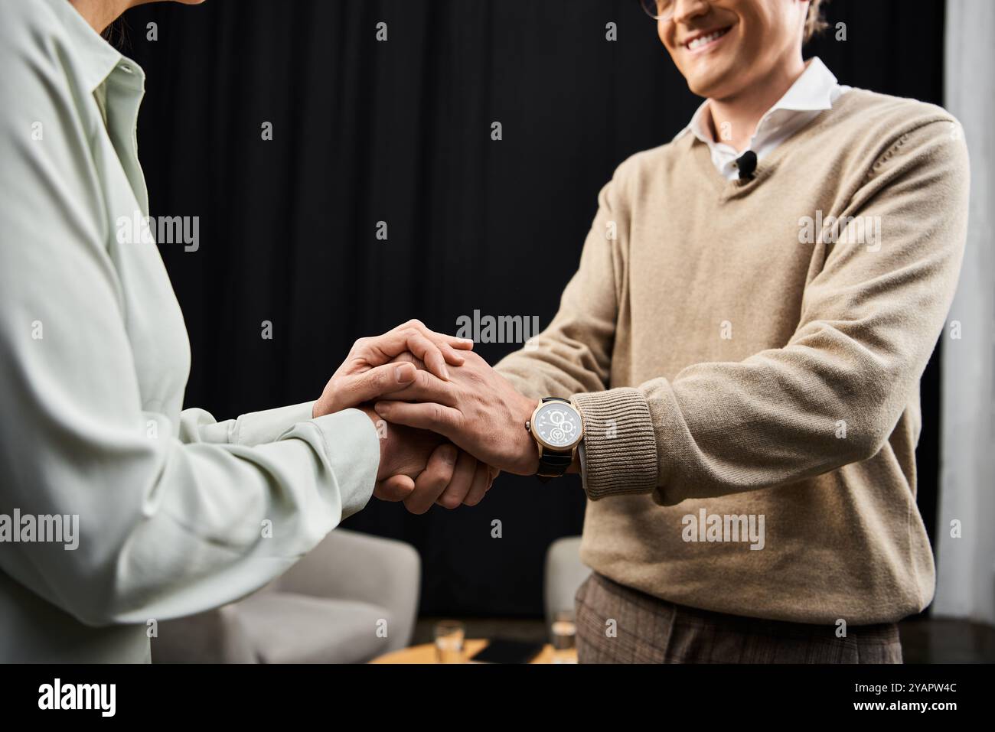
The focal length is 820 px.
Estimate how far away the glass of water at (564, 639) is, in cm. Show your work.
Opposite edges: (562, 611), (563, 662)
True span ≈ 13.5 cm
Apparent span = √((563 - 562)² + (662 - 611)²) = 51 px
Distance from the camera = focal length × true span / apparent span = 820 × 13.5 / 51 = 217.1 cm
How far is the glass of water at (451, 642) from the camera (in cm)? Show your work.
Opposite edges: (449, 621), (449, 663)
True span ≈ 11.1 cm
Apparent span = 663 - 621 = 42 px
Distance from the camera = focal length × true span / apparent span = 820 × 11.1 / 42 = 216.7 cm
